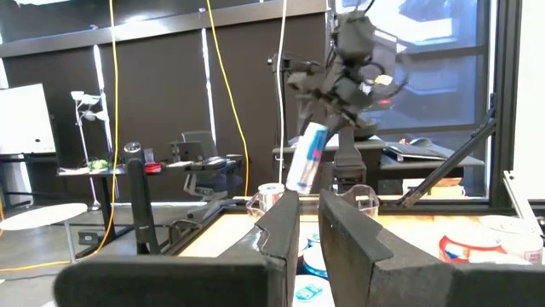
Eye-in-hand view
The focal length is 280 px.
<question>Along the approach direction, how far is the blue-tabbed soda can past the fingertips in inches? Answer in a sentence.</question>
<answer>The forward offset of the blue-tabbed soda can from the gripper's fingertips along the gripper's pointing direction is 15.8 inches.</answer>
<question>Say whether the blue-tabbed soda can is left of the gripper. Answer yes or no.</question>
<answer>no</answer>
